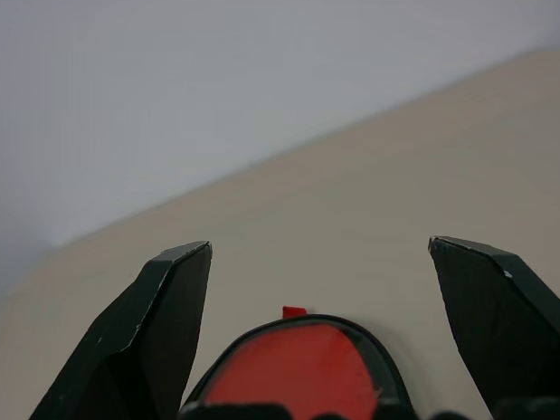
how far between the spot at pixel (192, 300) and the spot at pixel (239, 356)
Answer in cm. 18.2 centimeters.
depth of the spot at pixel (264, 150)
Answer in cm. 64.5 centimeters.
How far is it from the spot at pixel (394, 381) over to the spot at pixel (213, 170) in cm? 53.0 centimeters.
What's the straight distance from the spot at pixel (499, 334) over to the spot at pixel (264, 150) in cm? 59.3 centimeters.
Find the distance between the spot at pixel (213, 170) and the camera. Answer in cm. 66.9 centimeters.
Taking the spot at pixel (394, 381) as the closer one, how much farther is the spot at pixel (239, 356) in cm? 4.3 centimeters.
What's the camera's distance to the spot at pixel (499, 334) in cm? 7.2 centimeters.
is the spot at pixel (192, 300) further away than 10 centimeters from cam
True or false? False.
